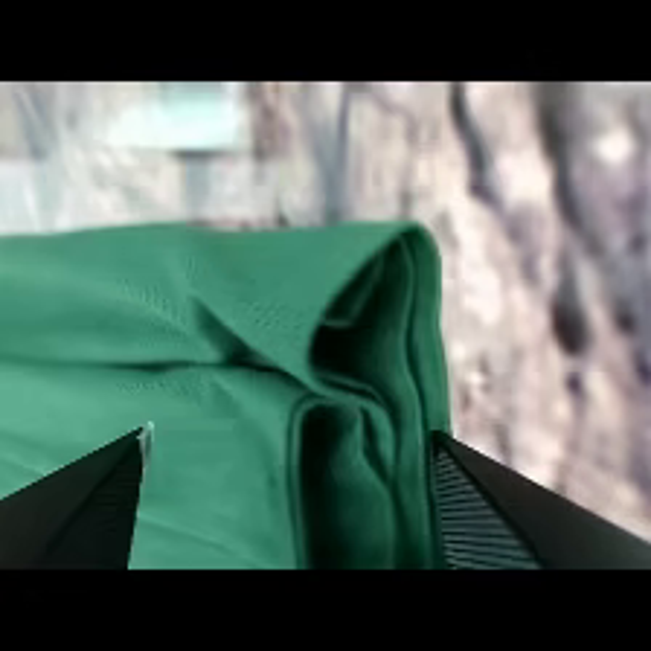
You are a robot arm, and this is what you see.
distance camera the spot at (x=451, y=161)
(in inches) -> 7.5 inches
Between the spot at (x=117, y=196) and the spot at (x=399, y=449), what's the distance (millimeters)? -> 175 millimeters
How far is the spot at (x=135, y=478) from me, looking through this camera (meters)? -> 0.152 meters
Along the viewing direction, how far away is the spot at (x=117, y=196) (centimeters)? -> 30.1 centimeters
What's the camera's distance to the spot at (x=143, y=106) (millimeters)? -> 277 millimeters
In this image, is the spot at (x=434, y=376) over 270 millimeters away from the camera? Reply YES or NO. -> NO
